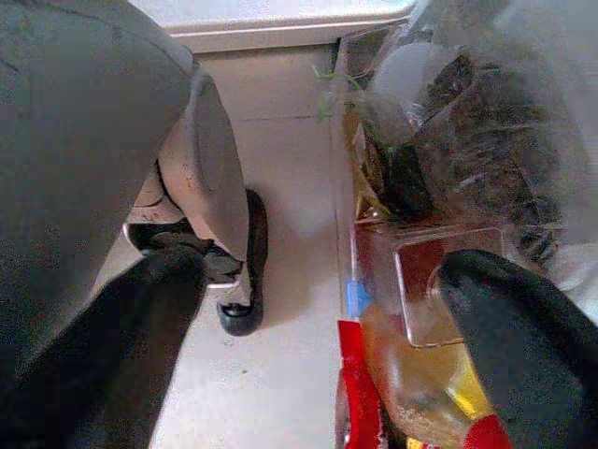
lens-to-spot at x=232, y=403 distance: 21.5in
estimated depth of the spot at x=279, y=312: 21.7in
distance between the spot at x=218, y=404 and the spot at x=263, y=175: 13.3in
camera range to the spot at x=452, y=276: 3.8in
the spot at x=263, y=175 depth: 21.5in
